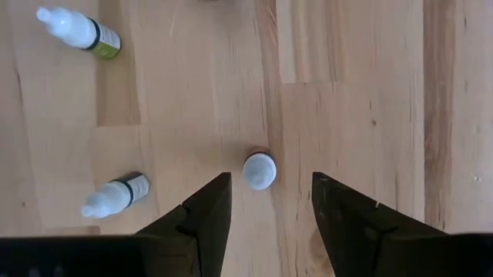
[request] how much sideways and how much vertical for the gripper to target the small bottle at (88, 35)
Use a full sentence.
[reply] In the wrist camera view, aligning the jaws with the small bottle at (88, 35) takes a move of 99mm to the left and 61mm up.
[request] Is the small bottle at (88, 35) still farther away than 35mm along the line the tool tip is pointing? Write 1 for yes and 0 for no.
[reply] 1
